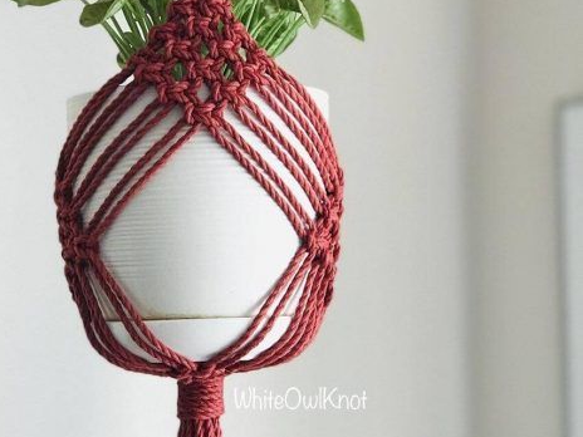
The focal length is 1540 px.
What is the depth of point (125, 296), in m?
0.833
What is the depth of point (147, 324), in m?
0.833
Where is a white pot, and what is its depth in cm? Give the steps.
Pixel: (197, 236)
Opposite edges: (150, 88), (207, 357)
Size in the image = √((207 − 150)² + (357 − 88)²) = 275 px
Physical size ≈ 14.7 cm
Distance = focal length × physical size ÷ size in the image = 1540 × 14.7 ÷ 275 = 82.3 cm
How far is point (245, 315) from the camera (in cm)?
83.0
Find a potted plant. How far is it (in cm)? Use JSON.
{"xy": [268, 4], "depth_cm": 88.1}
